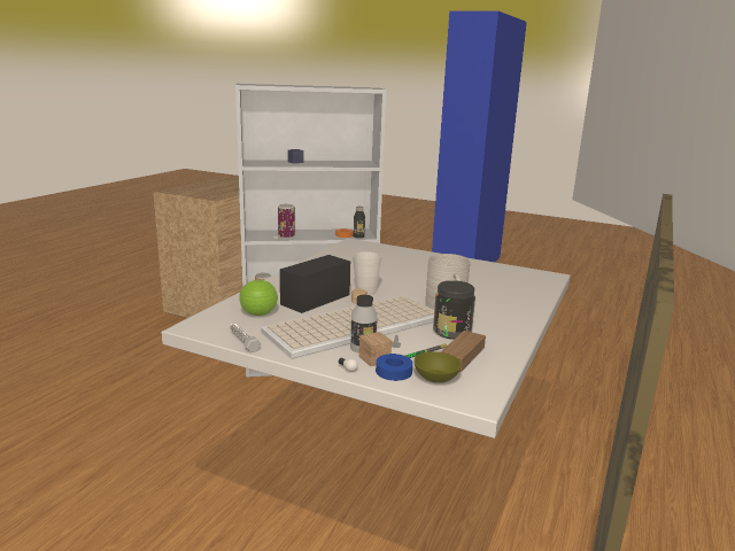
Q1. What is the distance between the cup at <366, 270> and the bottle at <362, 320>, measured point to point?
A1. Roughly 0.29m.

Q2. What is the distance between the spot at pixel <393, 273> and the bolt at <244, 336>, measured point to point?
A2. Roughly 0.53m.

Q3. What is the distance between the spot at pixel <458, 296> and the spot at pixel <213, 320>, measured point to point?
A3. Roughly 0.50m.

